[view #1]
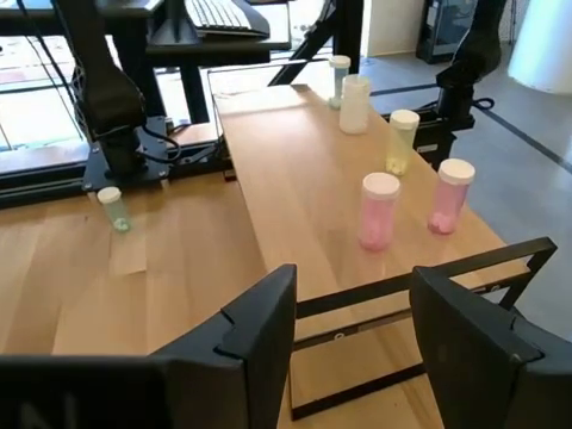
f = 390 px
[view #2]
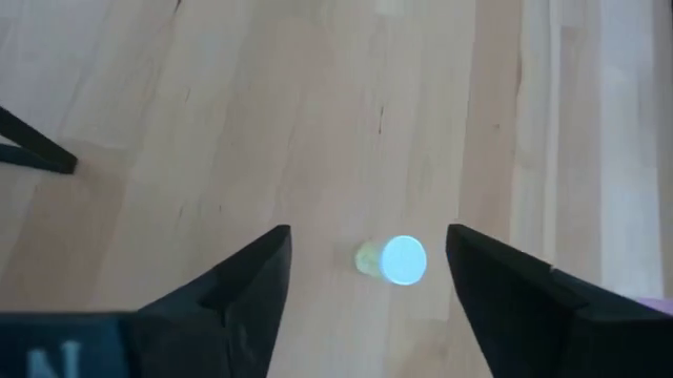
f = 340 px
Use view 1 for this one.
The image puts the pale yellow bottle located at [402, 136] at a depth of 0.36 m.
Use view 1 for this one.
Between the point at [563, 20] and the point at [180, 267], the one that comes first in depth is the point at [180, 267].
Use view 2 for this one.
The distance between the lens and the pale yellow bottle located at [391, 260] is 0.18 m.
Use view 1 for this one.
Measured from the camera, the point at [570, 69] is 2.73 m away.
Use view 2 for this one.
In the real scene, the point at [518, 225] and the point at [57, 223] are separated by 0.33 m, point to point.
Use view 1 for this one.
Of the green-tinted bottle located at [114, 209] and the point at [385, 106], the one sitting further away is the point at [385, 106].
